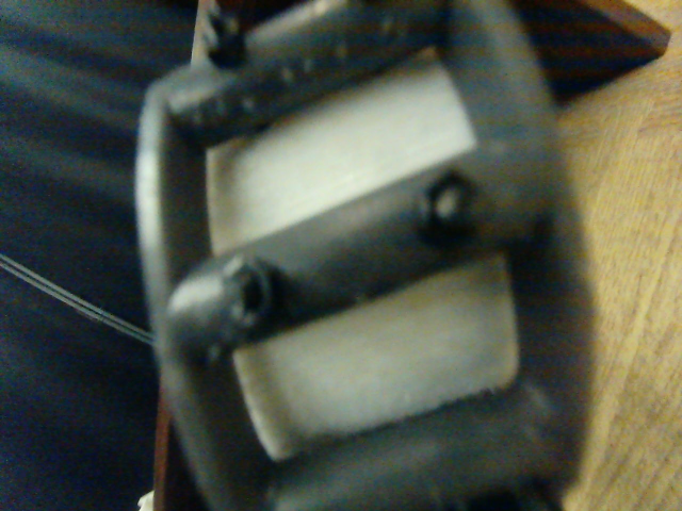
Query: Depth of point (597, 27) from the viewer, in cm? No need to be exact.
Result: Approximately 14 centimeters.
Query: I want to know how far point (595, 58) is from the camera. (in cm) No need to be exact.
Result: Looks like 16 centimeters.
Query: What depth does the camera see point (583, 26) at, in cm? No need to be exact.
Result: 14 centimeters.
